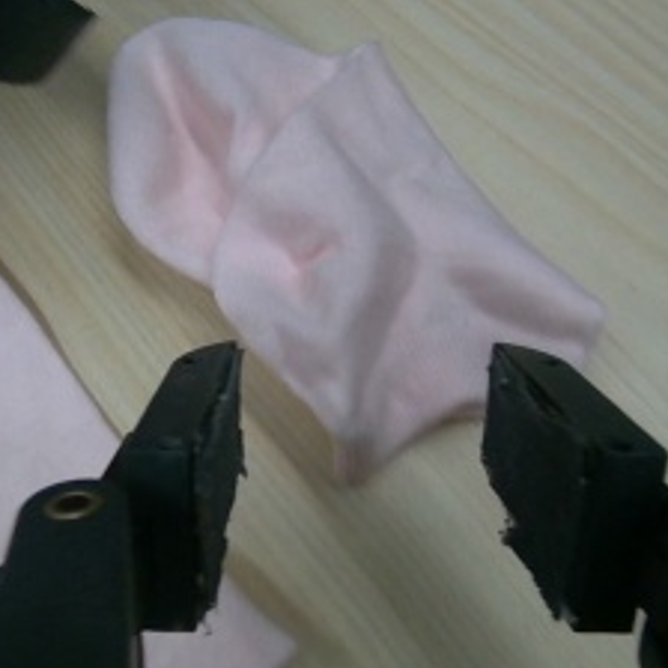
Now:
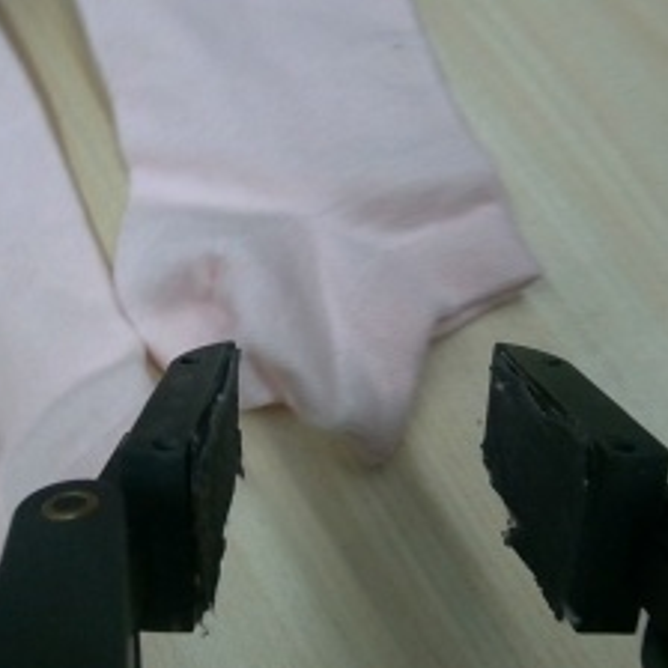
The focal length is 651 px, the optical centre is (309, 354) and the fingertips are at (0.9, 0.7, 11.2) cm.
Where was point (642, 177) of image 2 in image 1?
[618, 343]
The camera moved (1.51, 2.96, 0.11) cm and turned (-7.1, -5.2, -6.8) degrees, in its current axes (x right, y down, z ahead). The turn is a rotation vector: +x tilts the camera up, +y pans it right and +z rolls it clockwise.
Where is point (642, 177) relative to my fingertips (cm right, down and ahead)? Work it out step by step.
In image 1: (618, 343)
Lens distortion: small
Corrected for the turn = (618, 343) rotated by (7.1, 5.2, 6.8) degrees = (700, 302)
Shift in y = 302 - 177 = 125 px
Pixels from centre = 302 - 354 = -52 px
Depth = (focal length · move down - pixels from centre · move ahead) / shift = (651 · 2.96 - (-52) · 0.11) / 125 = (1926.96 - (-5.72)) / 125 = 1932.68 / 125 = 15.5 cm
Right of the camera = (x - centre x) · depth / focal length = (642 - 309) · 15.5 / 651 = 7.9 cm
Down from the camera = (y - centre y) · depth / focal length = (177 - 354) · 15.5 / 651 = -4.2 cm
Offset = (right, down, depth) - fingertips = (7.9, -4.2, 15.5) - (0.9, 0.7, 11.2) = (7.0, -4.9, 4.3) cm
Is that point where the fingertips would close? no
